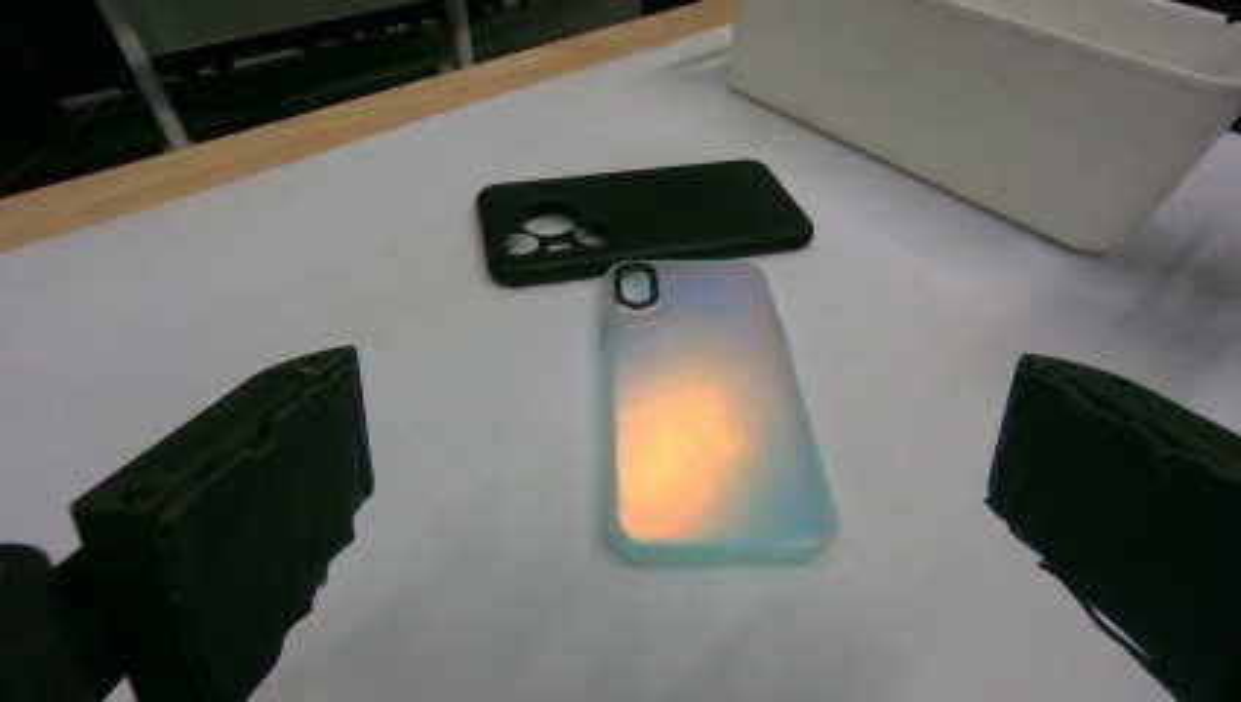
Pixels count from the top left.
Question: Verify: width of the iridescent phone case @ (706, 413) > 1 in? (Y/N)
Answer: Y

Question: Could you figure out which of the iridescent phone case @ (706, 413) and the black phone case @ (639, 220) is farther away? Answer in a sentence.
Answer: Comparing the black phone case @ (639, 220) and the iridescent phone case @ (706, 413), the more distant object is the black phone case.

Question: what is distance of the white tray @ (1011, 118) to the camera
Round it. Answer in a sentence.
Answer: Measured from the camera, the white tray @ (1011, 118) is 32 cm away.

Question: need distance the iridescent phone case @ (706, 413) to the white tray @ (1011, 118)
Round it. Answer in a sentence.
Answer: The real-world distance between the iridescent phone case @ (706, 413) and the white tray @ (1011, 118) is approximately 23 cm.

